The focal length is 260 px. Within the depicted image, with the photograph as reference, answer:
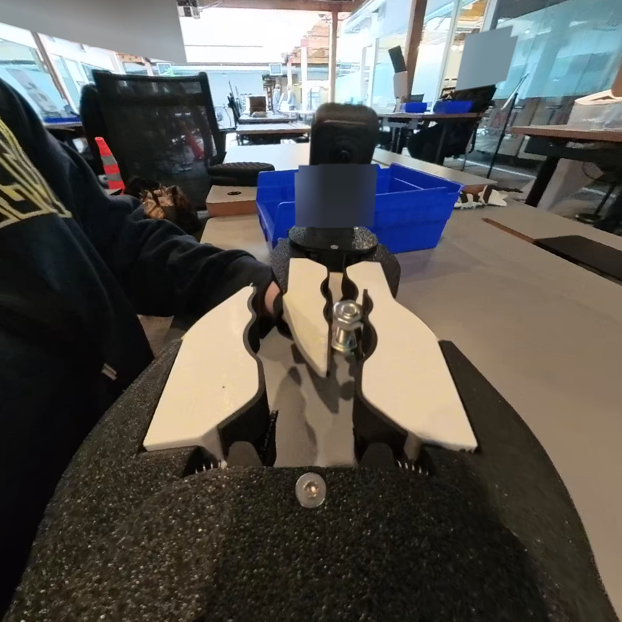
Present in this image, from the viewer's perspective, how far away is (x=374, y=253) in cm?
20.3

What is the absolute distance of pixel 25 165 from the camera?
7.39 inches

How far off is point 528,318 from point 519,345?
5.8 cm

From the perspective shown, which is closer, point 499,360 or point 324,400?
point 324,400

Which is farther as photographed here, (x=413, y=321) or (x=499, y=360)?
(x=499, y=360)

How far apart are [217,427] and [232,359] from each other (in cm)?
2.3

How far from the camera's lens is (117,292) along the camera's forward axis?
24.0cm

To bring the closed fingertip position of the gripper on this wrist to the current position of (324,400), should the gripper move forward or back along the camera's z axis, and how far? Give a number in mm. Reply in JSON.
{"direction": "forward", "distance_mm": 79}

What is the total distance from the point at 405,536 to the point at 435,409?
0.104ft

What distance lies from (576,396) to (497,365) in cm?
5.8

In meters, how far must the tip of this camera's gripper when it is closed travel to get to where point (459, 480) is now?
0.10

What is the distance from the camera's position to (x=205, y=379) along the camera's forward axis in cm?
7.6

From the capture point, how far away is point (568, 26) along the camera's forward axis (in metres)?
3.29

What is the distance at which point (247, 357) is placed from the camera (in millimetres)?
83

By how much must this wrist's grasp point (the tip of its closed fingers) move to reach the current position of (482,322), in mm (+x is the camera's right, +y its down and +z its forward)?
(196, 24, 154)

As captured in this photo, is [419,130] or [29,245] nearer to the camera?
[29,245]

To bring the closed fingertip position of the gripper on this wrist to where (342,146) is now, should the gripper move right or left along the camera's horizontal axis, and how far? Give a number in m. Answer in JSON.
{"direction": "right", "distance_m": 0.022}

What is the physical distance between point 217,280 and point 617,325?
1.454 ft

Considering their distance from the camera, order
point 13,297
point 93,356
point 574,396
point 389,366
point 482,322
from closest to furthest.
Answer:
point 389,366
point 13,297
point 93,356
point 574,396
point 482,322

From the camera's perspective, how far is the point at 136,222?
303mm

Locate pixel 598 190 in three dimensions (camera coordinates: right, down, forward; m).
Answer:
(3.470, -1.458, 3.153)

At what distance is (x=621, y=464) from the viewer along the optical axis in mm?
178

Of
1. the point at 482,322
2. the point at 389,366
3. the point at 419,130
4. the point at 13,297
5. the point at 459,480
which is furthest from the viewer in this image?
the point at 419,130

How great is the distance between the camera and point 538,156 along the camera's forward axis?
12.922 feet

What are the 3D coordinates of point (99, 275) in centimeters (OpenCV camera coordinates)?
(-18.1, -3.1, 22.3)

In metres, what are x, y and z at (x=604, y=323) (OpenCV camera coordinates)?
(0.328, 0.014, 0.291)

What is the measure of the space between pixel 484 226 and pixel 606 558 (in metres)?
0.53
